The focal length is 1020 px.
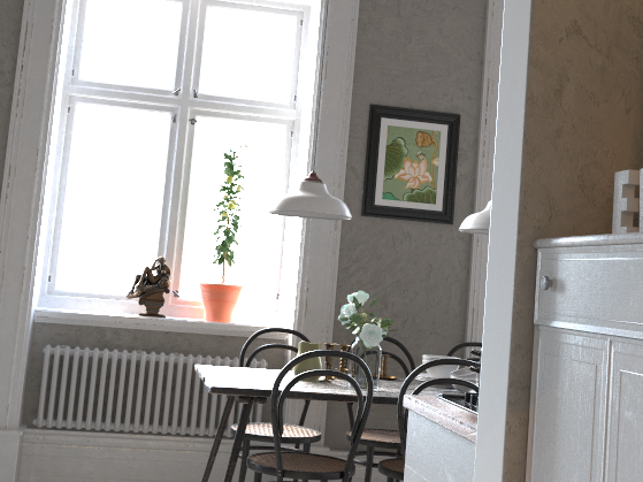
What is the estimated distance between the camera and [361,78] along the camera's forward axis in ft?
18.3

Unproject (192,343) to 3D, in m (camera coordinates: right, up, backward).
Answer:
(-0.70, -0.55, -5.58)

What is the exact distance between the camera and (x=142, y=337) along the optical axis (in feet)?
18.2

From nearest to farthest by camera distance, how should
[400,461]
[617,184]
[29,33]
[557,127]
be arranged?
[617,184], [557,127], [400,461], [29,33]

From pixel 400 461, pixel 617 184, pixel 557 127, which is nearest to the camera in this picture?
pixel 617 184

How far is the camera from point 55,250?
18.5ft

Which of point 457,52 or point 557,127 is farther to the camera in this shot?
point 457,52

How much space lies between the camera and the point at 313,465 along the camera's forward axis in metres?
4.15

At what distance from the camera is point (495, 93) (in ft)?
18.6

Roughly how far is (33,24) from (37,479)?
92.6 inches

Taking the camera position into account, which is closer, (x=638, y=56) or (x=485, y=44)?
(x=638, y=56)

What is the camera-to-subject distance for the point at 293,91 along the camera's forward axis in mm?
5895

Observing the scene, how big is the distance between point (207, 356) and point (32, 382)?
0.92 metres

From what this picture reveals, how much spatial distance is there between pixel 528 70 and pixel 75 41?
403cm

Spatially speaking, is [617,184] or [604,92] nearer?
[617,184]

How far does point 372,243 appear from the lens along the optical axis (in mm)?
5552

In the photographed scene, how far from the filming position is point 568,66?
217 centimetres

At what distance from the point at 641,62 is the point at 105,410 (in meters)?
3.98

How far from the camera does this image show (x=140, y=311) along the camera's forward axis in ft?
18.7

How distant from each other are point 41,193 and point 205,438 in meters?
1.56

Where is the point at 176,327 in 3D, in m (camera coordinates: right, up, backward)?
(-0.78, -0.46, -5.52)

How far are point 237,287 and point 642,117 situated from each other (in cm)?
360

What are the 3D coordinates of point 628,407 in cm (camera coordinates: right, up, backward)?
(51, -28, -171)
